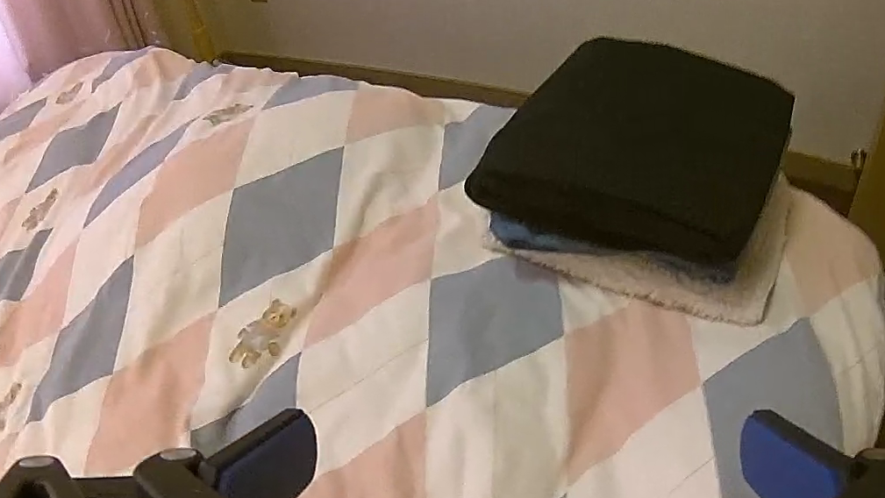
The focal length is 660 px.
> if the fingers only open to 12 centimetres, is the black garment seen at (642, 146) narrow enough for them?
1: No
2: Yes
1
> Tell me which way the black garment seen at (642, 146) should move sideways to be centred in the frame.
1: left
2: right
1
